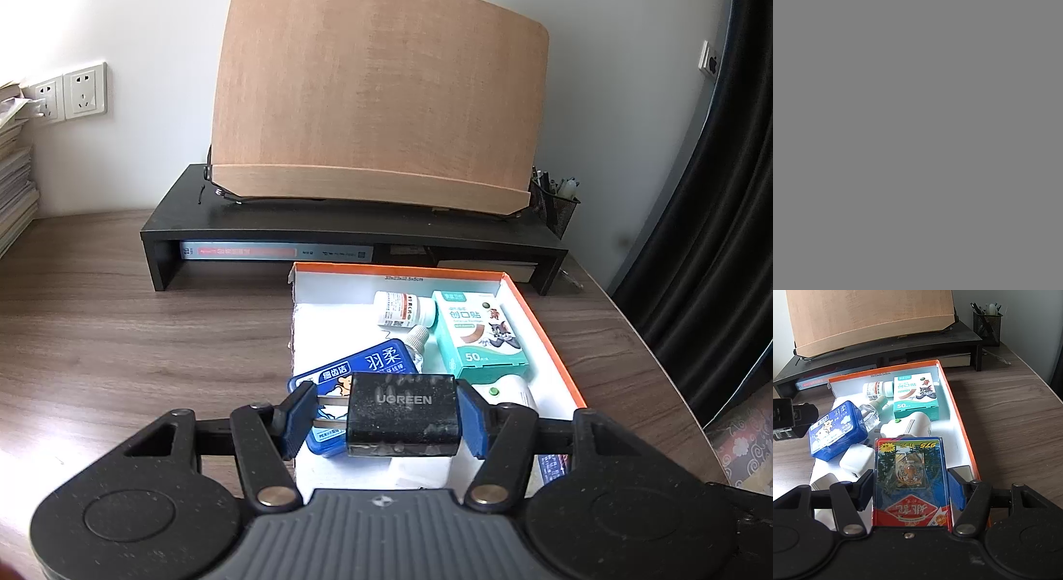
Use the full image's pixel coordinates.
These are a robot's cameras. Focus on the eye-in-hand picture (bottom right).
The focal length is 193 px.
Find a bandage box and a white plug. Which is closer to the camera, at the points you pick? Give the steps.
Bandage box: at (915, 398), depth ≈ 30.3 cm
White plug: at (855, 461), depth ≈ 23.8 cm
Comparison: 23.8 < 30.3
Closer: white plug
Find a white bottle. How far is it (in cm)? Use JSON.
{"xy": [877, 389], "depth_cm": 34.5}
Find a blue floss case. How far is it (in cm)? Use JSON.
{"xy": [837, 431], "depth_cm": 25.6}
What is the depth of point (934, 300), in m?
0.36
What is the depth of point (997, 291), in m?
0.44
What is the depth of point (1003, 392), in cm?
34.2
